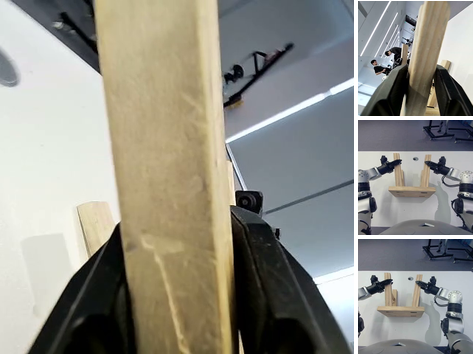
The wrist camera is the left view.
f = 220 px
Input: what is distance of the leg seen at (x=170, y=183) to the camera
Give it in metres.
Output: Roughly 0.055 m from the viewpoint.
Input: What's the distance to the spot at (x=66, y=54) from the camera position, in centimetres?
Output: 44.2 cm, roughly.
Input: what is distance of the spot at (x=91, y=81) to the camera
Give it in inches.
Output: That's 19.5 in.
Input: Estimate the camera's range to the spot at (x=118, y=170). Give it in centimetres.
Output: Somewhere near 5.9 cm.
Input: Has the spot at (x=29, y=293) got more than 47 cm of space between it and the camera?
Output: no
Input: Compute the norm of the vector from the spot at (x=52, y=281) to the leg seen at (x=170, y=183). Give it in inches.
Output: About 8.8 in apart.
